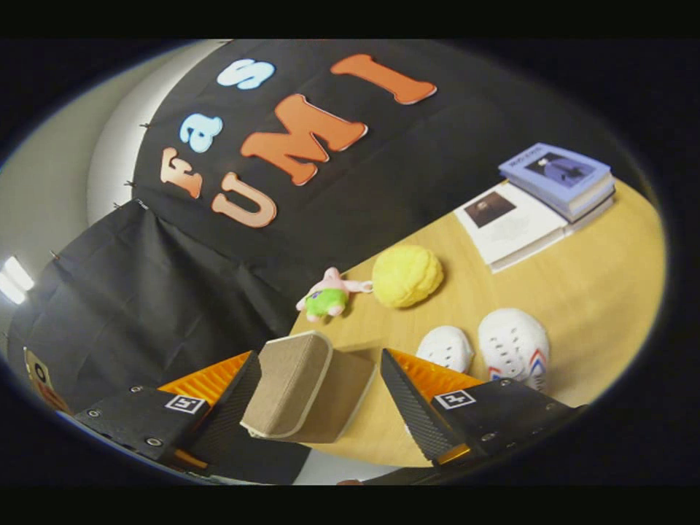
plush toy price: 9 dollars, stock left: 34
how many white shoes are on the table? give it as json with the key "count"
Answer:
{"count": 2}
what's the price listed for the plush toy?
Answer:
9 dollars
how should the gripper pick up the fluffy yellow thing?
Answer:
close the jaws gently around its sides so it doesn't get squashed, then lift it straight up.
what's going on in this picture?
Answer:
a fisheye view shows a two-jaw gripper over a wooden table with a brown box, white shoes, books, a pink and green plush toy and a fluffy yellow object, with big letters on a black backdrop behind.
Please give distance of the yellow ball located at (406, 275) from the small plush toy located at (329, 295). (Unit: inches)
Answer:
about 11.0 inches
